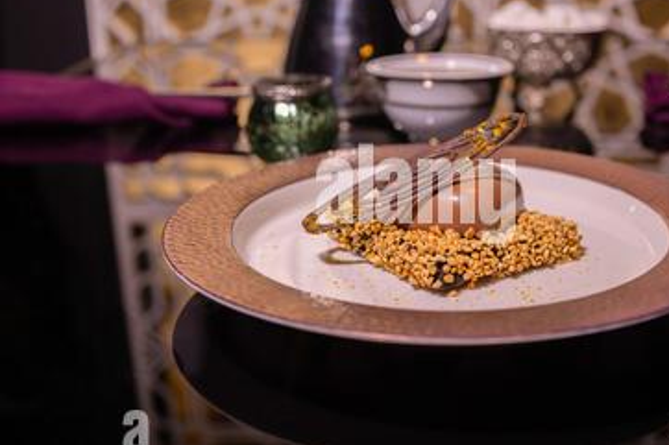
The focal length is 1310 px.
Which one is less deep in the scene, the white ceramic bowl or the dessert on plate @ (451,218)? the dessert on plate
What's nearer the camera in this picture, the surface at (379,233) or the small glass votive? the surface at (379,233)
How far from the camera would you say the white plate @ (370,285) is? 27.4 inches
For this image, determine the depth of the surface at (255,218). 30.1 inches
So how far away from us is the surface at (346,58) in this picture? 39.9 inches
